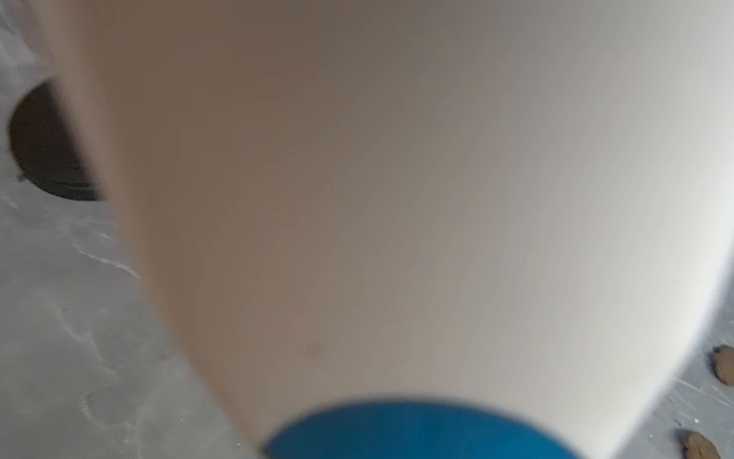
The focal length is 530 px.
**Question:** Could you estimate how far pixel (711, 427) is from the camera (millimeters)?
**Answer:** 301 mm

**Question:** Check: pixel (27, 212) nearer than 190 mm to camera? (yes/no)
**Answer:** no

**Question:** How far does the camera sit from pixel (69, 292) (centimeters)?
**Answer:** 35.0 cm

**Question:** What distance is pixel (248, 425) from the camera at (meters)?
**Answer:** 0.050 m

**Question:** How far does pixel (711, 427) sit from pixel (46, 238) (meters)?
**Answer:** 0.442 m

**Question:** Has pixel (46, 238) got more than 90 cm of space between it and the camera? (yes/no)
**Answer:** no

